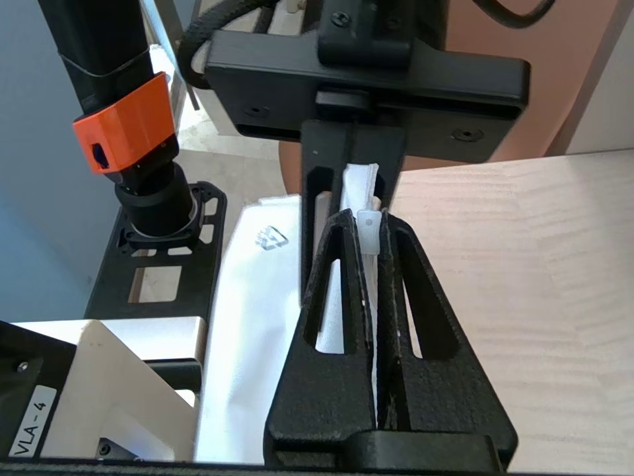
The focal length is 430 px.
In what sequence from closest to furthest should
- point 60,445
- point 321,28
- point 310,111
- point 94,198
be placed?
point 321,28, point 310,111, point 60,445, point 94,198

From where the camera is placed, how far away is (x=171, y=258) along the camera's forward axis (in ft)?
1.924

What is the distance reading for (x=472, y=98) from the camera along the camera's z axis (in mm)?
142

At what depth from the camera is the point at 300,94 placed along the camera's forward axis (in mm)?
159

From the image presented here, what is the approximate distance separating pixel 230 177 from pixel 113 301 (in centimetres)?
121.2

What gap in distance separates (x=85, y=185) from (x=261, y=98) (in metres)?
1.012

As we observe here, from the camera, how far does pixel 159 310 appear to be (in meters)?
0.531

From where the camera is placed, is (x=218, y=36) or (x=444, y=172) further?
(x=444, y=172)

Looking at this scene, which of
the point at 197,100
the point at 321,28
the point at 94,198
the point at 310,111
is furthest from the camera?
the point at 197,100

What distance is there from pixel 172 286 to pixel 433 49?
499mm

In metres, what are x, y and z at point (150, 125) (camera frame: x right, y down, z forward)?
(-0.187, -0.127, 0.489)

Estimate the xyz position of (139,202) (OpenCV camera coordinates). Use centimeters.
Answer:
(-22.3, -4.4, 54.4)

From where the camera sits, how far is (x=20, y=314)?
111.8 centimetres

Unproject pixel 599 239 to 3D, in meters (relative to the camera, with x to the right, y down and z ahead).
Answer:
(0.229, 0.001, 0.336)

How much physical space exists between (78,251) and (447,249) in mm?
953

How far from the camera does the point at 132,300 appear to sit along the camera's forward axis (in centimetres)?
55.2

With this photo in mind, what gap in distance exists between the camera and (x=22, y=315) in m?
1.122

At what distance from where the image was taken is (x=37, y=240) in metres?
0.926

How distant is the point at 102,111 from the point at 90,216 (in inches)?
27.16

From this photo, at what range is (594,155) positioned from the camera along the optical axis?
1.301 feet

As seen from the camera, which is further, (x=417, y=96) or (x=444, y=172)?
(x=444, y=172)

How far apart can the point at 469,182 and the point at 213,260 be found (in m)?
0.346
